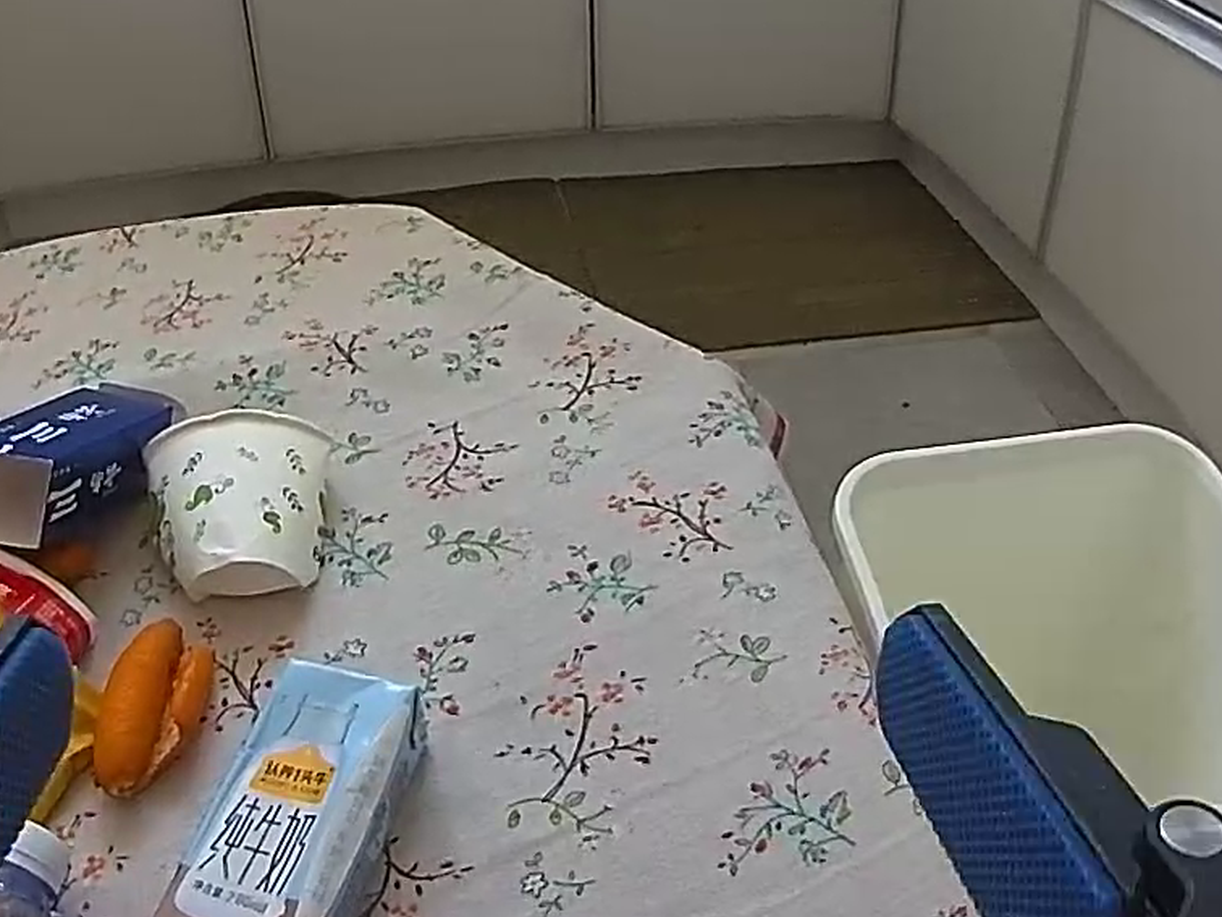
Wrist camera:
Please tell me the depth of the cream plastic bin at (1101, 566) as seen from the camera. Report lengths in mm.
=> 463 mm
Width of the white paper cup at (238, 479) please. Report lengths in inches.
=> 2.8 in
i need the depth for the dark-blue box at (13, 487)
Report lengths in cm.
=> 37.0 cm
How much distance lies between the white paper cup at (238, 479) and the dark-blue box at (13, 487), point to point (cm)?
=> 9.5 cm
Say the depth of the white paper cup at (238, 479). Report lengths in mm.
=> 410 mm
